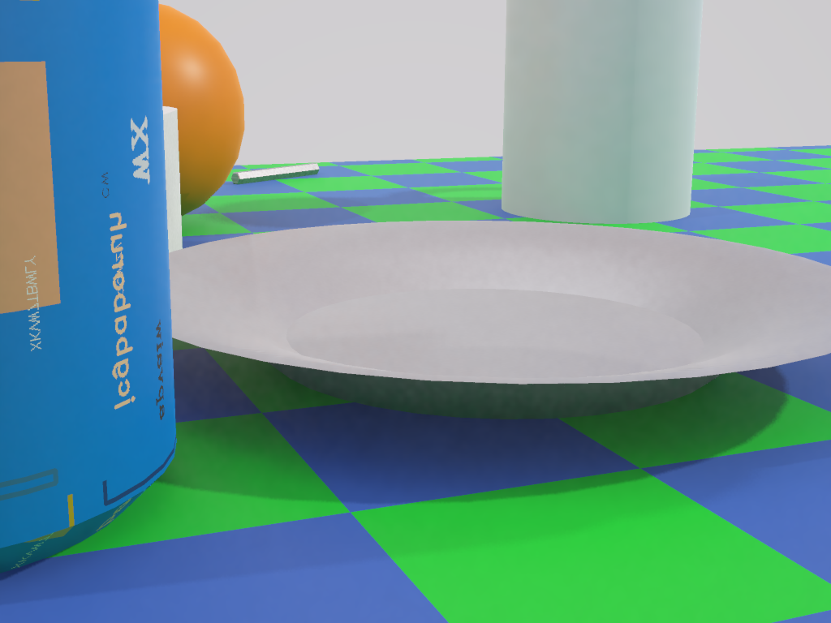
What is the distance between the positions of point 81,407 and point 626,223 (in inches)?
12.10

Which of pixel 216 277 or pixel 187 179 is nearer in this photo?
pixel 216 277

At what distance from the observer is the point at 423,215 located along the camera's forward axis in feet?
1.445

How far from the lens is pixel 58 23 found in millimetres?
133

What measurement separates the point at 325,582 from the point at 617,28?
307mm

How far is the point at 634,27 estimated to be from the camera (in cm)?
40.9

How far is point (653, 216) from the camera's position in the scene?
42.7cm

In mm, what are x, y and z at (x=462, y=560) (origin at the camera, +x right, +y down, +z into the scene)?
(6, 32, 150)

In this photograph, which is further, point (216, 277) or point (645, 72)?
point (645, 72)

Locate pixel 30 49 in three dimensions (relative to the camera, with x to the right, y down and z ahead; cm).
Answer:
(-4.3, -2.9, 13.1)

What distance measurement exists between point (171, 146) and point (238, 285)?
2.66 inches

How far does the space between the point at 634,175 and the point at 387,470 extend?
26.4 centimetres

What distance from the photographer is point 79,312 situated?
141 millimetres

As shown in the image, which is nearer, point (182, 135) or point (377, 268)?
point (377, 268)

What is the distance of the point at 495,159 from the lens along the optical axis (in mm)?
645

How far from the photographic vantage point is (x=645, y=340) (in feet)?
0.802

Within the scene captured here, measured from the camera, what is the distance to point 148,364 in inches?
6.14

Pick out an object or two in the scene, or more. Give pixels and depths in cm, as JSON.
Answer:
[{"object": "plate", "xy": [500, 313], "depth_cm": 26.7}]
